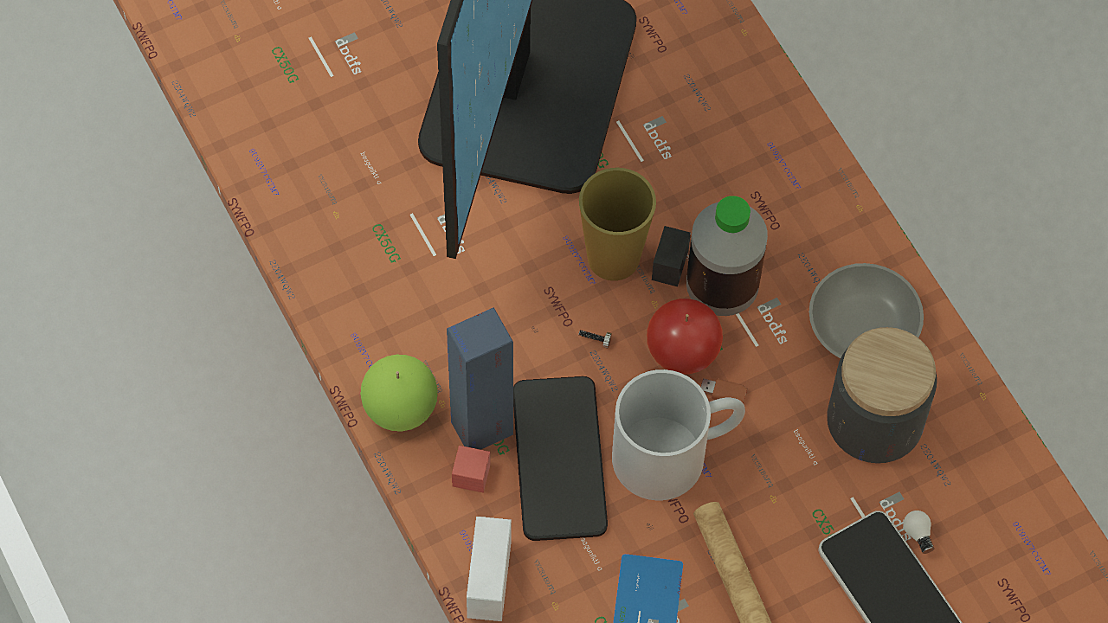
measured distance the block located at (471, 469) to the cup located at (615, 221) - 0.28m.
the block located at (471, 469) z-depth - 2.43m.
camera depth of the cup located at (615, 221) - 2.55m.
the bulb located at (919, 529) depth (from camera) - 2.42m.
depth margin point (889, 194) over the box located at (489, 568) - 0.94m.
